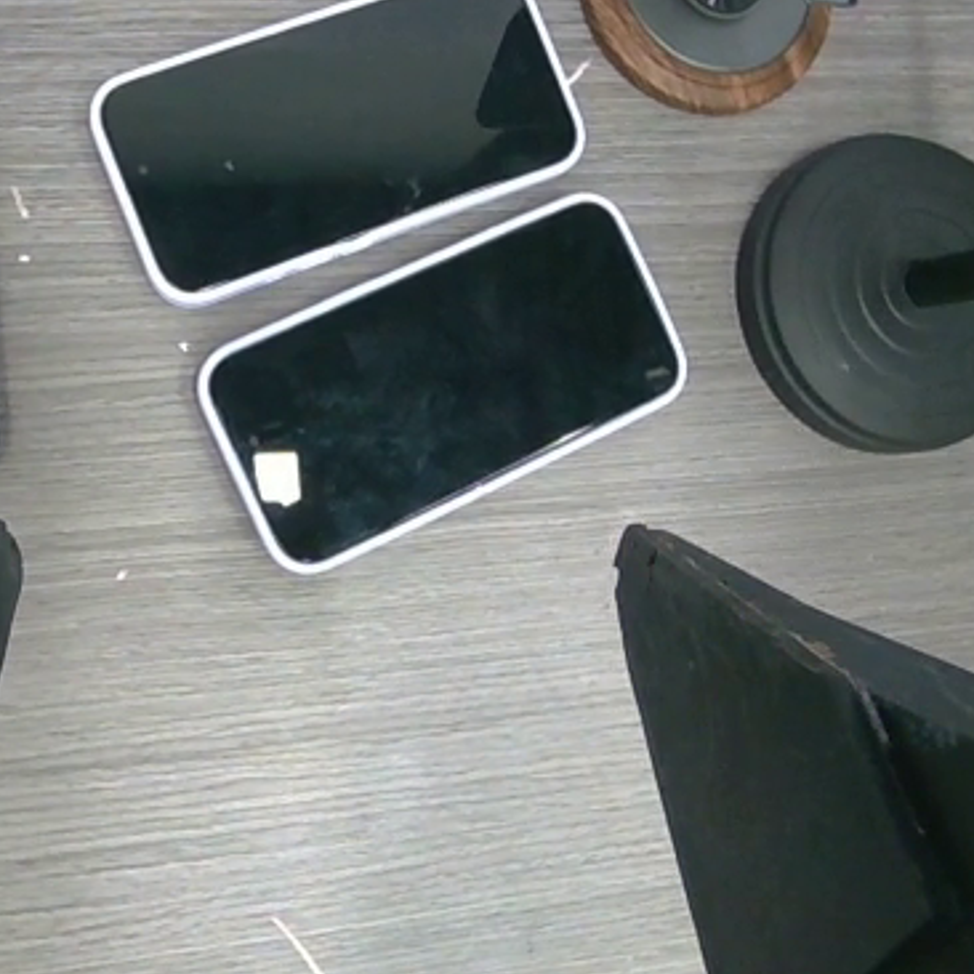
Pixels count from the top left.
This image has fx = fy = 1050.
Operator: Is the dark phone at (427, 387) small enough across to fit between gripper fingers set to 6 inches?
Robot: yes
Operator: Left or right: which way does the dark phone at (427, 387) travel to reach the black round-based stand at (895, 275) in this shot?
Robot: right
